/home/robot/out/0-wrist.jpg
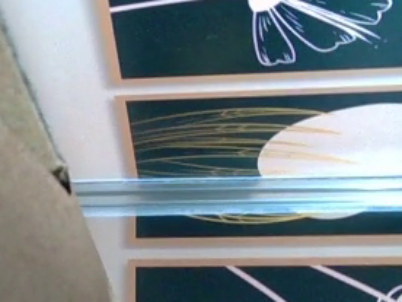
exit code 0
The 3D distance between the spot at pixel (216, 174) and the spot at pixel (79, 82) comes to 28.7 centimetres.
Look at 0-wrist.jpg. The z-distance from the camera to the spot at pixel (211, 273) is 81.3 centimetres.
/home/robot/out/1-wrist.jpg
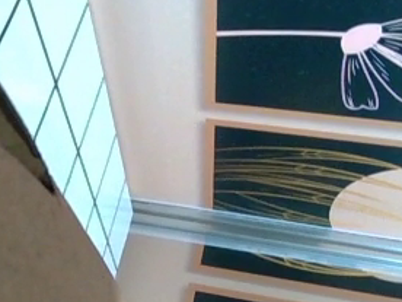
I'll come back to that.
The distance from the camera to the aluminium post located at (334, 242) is 88.1 centimetres.
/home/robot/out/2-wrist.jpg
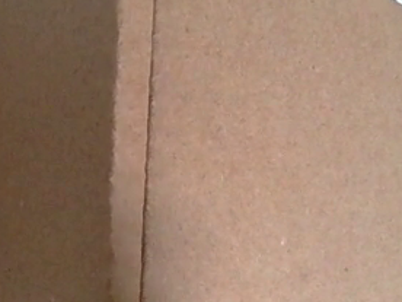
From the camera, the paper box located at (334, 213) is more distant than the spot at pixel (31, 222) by 3.2 centimetres.
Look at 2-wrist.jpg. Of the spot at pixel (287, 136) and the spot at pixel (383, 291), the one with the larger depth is the spot at pixel (383, 291).
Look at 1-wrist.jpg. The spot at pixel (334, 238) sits 88.0 centimetres from the camera.
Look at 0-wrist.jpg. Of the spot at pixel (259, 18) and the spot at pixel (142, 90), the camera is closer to the spot at pixel (259, 18).
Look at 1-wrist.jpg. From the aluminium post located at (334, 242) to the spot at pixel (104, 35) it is 47.8 centimetres.
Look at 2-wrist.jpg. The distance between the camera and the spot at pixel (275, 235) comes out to 11.0 centimetres.
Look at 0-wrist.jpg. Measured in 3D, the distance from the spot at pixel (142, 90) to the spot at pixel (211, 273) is 31.4 centimetres.
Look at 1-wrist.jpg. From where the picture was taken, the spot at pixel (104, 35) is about 60.1 centimetres away.
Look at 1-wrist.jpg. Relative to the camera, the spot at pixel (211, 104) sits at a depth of 69.2 centimetres.
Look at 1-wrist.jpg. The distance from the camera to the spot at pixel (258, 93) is 66.7 centimetres.
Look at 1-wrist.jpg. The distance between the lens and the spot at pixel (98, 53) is 58.5 centimetres.
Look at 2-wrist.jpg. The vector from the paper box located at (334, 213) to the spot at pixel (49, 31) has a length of 6.9 centimetres.
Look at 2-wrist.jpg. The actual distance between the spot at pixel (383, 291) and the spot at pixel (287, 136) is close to 5.3 centimetres.
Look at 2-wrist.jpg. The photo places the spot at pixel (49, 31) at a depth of 9.3 centimetres.
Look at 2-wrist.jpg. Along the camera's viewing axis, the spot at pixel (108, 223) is 8.1 centimetres out.
